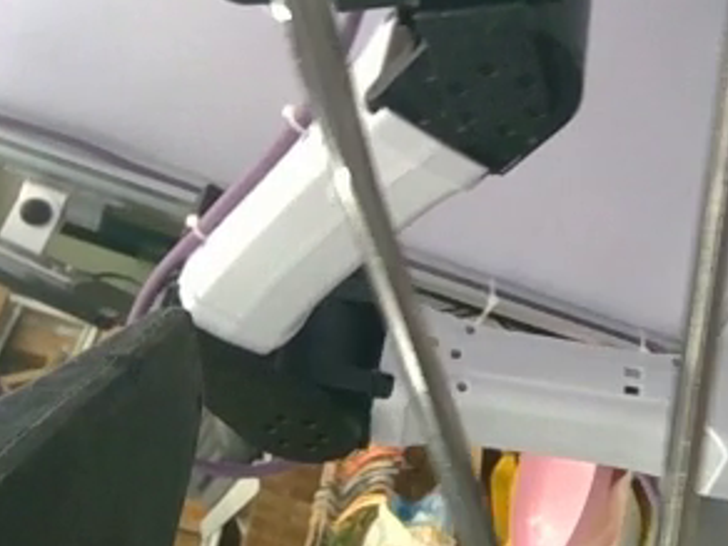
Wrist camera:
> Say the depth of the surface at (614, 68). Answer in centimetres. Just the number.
77.4
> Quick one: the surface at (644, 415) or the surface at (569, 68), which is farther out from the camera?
surface at (644, 415)
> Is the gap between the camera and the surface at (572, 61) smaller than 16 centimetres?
nope
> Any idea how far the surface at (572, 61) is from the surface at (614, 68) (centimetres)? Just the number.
45.0
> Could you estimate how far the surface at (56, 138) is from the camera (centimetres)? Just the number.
88.2
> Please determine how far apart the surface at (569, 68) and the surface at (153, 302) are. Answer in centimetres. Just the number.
26.4
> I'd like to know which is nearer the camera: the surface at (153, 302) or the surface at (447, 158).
surface at (447, 158)
